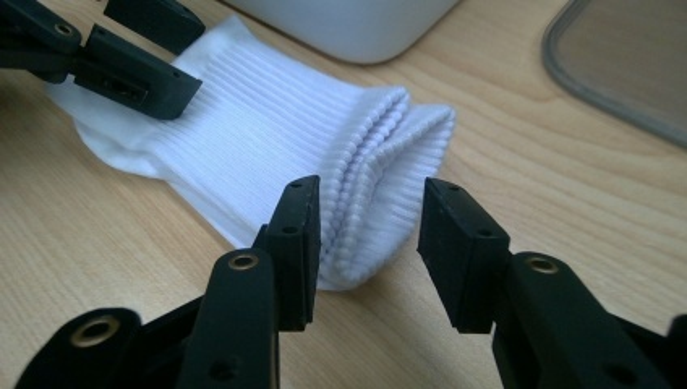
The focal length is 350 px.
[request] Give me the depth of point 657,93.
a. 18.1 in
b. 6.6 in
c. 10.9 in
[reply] b.
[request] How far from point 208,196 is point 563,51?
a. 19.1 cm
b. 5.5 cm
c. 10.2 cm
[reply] a.
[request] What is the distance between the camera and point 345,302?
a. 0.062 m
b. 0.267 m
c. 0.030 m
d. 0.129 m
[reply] d.
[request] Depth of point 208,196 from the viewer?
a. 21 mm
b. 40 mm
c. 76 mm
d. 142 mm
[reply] d.
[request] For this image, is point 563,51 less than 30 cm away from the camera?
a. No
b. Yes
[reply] b.
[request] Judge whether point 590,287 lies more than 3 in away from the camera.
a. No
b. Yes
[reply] b.
